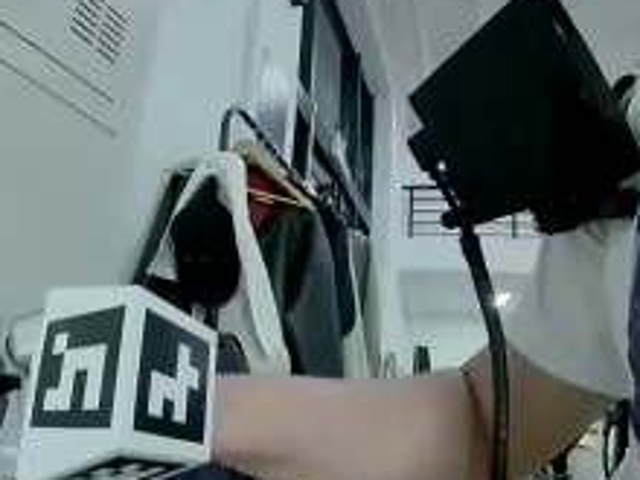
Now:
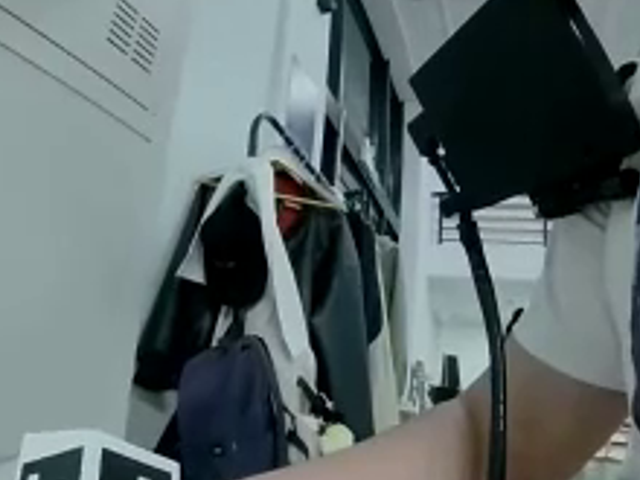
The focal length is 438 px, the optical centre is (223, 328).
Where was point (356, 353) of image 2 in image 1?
[330, 348]
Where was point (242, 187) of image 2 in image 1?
[214, 182]
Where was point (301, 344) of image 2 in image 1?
[274, 341]
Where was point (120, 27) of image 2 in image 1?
[85, 16]
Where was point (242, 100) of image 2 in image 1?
[212, 92]
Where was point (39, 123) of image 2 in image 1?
out of view
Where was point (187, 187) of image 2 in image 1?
[157, 181]
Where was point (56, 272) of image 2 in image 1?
[17, 275]
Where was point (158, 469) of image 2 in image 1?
moved
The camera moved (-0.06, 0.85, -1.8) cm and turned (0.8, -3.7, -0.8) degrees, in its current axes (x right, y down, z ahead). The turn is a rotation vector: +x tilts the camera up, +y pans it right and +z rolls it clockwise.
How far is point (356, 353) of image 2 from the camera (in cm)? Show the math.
Same point in image 1: (330, 348)
Lens distortion: small
With the camera's turn undone = (330, 348) rotated by (-0.8, 3.7, 0.8) degrees = (360, 356)
Shift in x = 360 - 356 = 4 px, too small to triangulate
Depth by eye ≈ 112.4 cm
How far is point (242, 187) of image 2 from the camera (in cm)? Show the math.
Same point in image 1: (214, 182)
Lens distortion: small
With the camera's turn undone = (214, 182) rotated by (-0.8, 3.7, 0.8) degrees = (244, 189)
Shift in x = 244 - 242 = 2 px, too small to triangulate
Depth by eye ≈ 96.2 cm
